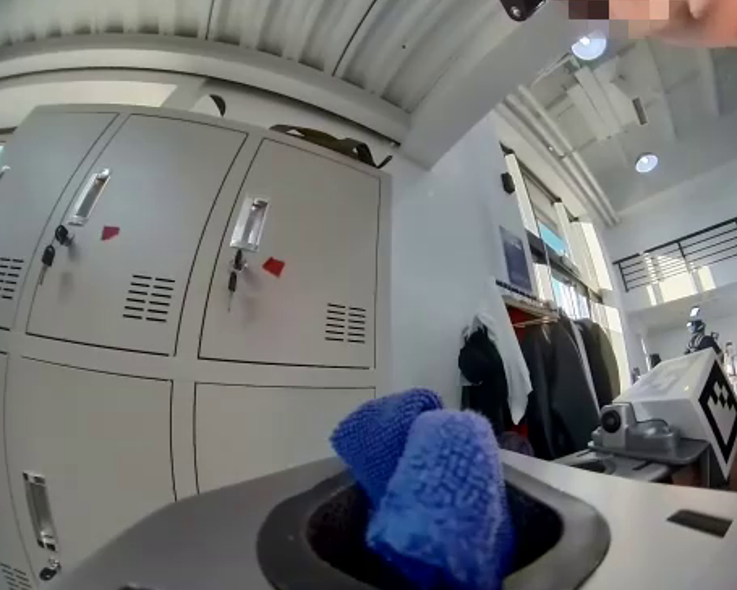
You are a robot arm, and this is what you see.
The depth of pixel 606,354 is 0.867 m.
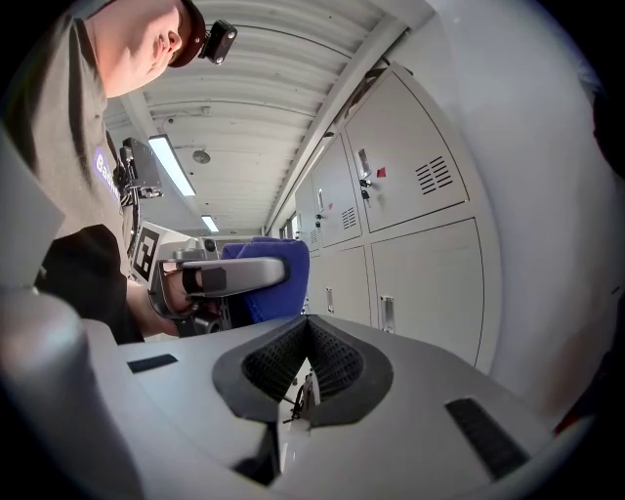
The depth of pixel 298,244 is 0.141 m.
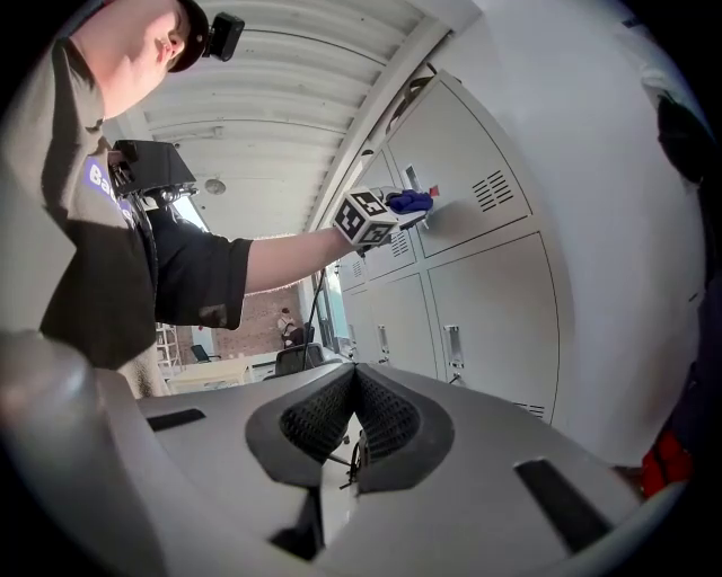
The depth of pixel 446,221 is 0.354 m.
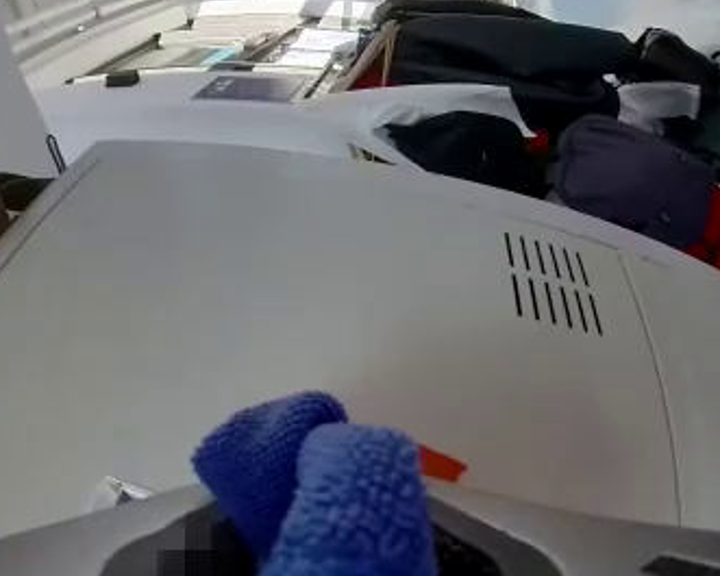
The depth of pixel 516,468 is 0.117 m.
